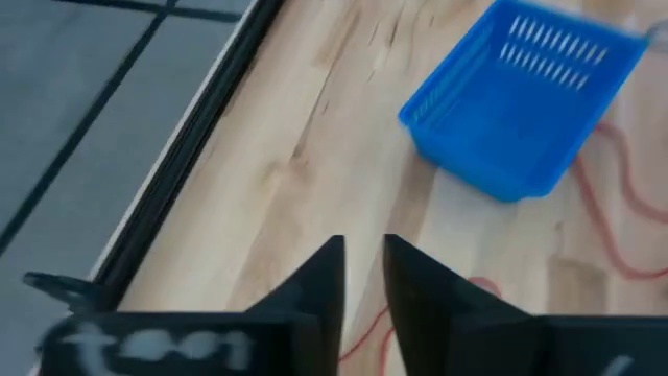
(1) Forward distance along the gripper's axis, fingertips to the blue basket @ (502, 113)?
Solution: approximately 20.9 cm
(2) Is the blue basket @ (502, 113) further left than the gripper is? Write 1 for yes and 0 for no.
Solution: 0
